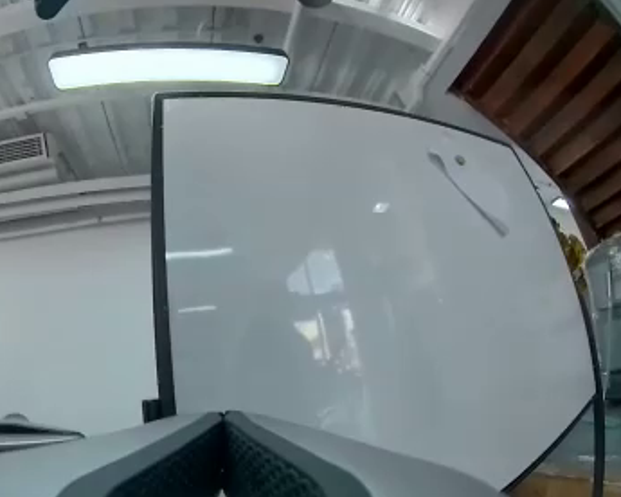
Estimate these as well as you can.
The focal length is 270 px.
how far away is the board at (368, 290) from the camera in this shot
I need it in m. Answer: Depth: 0.443 metres.
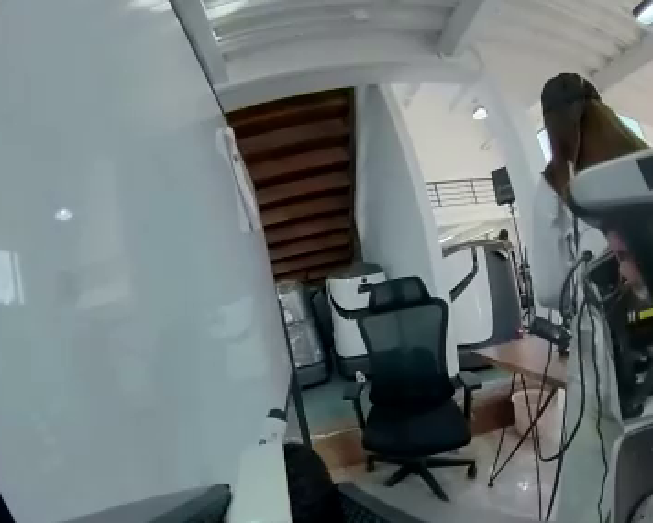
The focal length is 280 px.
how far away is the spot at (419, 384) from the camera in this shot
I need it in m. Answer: Depth: 1.494 metres.
